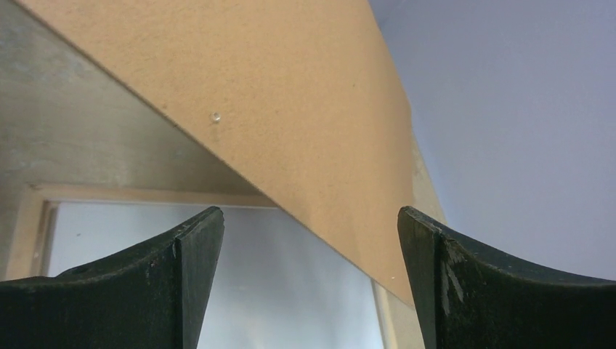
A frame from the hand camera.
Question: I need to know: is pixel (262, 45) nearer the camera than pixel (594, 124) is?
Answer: yep

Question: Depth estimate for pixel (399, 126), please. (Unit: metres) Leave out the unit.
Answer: 0.406

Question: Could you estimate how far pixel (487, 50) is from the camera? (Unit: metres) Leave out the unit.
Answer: 0.618

